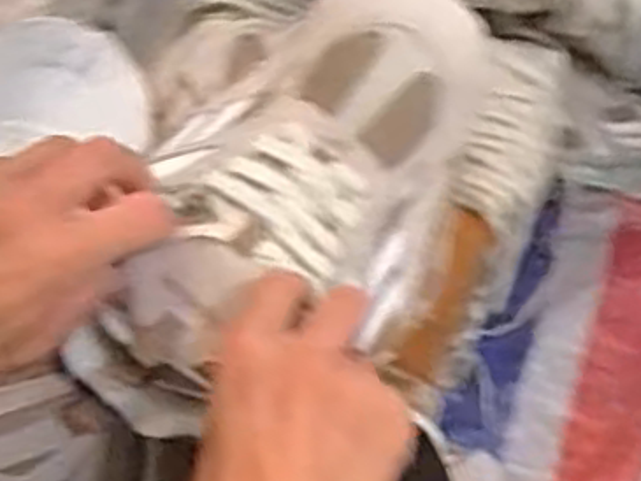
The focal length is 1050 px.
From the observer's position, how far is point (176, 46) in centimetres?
69.5

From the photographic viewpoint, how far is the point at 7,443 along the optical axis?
0.49 meters

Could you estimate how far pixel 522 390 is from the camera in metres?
0.96

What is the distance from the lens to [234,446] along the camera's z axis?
14.34 inches

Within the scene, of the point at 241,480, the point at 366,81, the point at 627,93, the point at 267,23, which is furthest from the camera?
the point at 627,93

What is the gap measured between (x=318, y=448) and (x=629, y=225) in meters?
0.74

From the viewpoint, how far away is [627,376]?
98.0 centimetres

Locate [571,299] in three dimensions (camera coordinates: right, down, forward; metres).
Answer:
(0.237, 0.056, 1.000)

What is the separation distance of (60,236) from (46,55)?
308 millimetres

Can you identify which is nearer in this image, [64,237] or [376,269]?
[64,237]

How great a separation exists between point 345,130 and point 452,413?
0.54 metres

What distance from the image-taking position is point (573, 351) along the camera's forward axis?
985 mm

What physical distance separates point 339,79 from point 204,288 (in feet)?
0.36

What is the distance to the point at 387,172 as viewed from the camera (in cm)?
47.0

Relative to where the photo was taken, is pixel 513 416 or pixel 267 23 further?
pixel 513 416

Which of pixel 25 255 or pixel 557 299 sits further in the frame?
pixel 557 299

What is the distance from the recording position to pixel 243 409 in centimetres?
36.9

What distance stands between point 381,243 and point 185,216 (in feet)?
0.30

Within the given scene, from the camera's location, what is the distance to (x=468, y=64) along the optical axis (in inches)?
18.12

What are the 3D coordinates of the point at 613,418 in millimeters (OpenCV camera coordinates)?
(267, 162, 966)

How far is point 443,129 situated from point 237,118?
0.315 feet

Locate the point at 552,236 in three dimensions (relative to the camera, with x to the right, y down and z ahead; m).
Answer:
(0.226, -0.004, 1.030)

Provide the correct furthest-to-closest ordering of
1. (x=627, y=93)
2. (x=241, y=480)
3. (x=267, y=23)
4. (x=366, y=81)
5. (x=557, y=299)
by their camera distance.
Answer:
(x=557, y=299) > (x=627, y=93) > (x=267, y=23) > (x=366, y=81) > (x=241, y=480)
